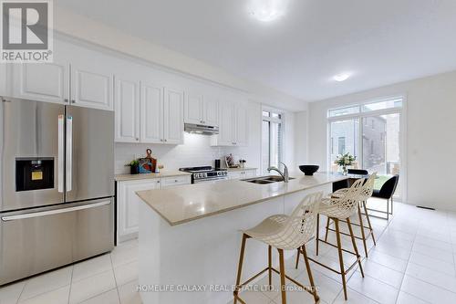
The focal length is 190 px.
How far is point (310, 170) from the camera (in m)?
2.936
